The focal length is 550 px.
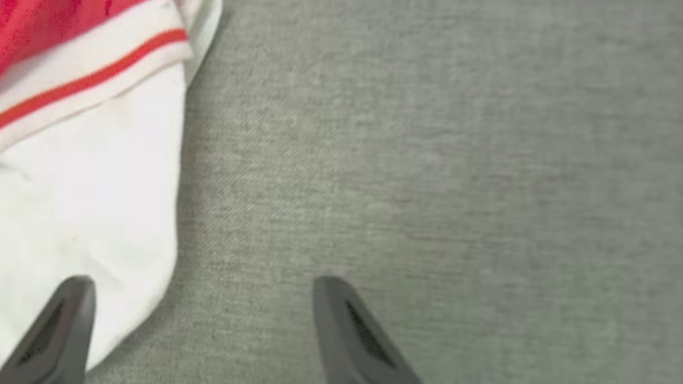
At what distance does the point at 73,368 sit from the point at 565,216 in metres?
0.128

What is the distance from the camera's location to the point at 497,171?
0.157 meters

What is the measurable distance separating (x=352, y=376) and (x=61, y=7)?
110 mm

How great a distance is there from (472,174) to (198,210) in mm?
72

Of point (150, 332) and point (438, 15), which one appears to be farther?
point (438, 15)

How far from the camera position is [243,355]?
14.1cm

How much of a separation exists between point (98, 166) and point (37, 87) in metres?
0.025

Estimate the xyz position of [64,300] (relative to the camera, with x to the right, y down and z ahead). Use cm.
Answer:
(-4.8, 1.8, 8.6)

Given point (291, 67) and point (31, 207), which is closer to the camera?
point (31, 207)

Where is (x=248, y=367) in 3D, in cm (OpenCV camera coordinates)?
(-2.4, 4.7, 14.1)

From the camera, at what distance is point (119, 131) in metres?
0.131

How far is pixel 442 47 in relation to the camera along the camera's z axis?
16.1 cm

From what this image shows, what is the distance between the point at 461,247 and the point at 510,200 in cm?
1.7

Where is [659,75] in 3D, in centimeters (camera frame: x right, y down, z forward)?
(8.0, -2.9, 16.8)

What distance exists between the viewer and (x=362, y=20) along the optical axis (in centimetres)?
15.9

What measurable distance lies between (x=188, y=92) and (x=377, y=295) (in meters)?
0.075

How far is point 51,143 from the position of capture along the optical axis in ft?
0.425

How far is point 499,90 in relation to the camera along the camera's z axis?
0.161 m

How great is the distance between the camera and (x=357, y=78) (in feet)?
0.512

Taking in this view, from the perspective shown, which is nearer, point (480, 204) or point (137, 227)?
point (137, 227)

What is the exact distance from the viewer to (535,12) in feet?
0.546
